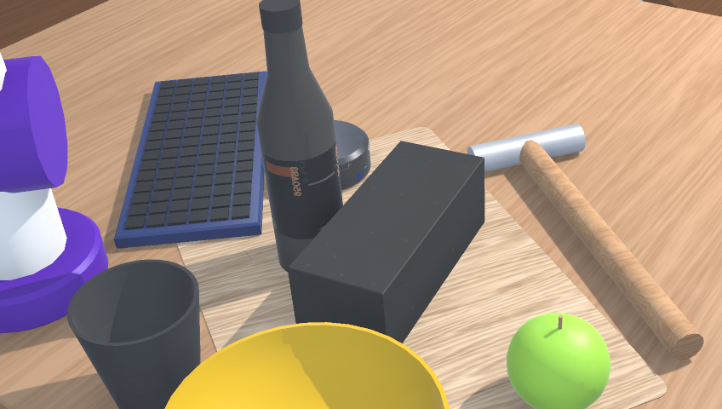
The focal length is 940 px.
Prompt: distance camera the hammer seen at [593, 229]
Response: 772 mm.

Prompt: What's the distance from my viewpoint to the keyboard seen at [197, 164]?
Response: Roughly 924 mm from the viewpoint.

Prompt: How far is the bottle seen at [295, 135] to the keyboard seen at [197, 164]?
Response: Just about 241 mm.

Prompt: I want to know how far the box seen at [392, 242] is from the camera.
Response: Close to 706 mm.

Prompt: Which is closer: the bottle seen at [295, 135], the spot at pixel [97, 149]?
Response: The bottle seen at [295, 135] is closest.

